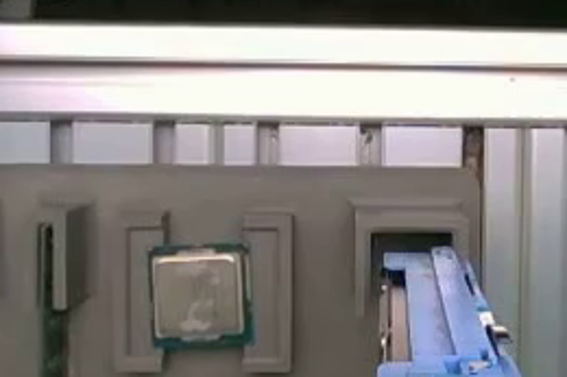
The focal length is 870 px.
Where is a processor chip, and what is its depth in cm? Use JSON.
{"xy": [197, 280], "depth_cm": 31.5}
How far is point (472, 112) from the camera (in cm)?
33.8
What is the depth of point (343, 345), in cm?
32.8
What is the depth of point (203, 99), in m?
0.33
